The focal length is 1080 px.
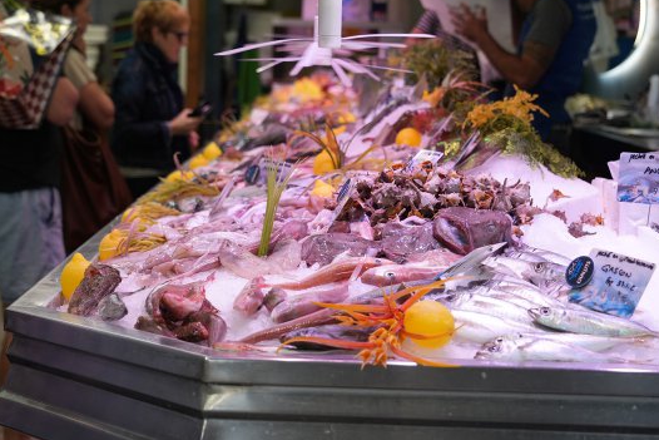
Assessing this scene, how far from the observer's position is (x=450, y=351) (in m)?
1.74

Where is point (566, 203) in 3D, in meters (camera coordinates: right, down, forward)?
(0.55, -0.04, 2.49)

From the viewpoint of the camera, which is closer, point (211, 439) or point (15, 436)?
point (211, 439)

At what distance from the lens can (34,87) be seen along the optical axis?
11.8ft

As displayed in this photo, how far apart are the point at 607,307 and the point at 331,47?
71 cm

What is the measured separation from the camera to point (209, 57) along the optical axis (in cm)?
1014

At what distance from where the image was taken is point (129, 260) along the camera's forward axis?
230 cm

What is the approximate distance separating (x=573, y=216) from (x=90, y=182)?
104 inches

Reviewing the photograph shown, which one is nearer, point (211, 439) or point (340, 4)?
point (211, 439)

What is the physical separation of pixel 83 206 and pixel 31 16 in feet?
3.75

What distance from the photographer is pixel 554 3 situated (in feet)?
14.3

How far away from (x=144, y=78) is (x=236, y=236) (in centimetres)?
332

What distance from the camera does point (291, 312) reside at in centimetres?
184

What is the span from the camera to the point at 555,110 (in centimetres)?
449

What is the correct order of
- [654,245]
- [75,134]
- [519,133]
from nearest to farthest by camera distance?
[654,245], [519,133], [75,134]

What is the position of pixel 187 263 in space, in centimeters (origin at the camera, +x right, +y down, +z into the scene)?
(-29, 9, 219)

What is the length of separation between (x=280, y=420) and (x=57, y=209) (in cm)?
247

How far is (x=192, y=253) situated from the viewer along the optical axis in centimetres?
225

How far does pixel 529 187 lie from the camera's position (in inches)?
97.0

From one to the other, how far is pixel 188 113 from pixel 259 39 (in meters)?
5.09

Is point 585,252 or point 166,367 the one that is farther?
point 585,252

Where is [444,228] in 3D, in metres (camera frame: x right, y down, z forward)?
(0.23, 0.02, 2.21)

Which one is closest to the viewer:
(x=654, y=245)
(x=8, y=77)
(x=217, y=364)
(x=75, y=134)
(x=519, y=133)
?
(x=217, y=364)
